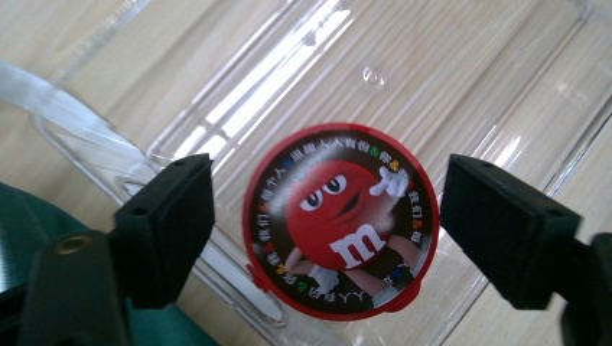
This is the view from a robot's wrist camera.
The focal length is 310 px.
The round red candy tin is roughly 5 cm across.
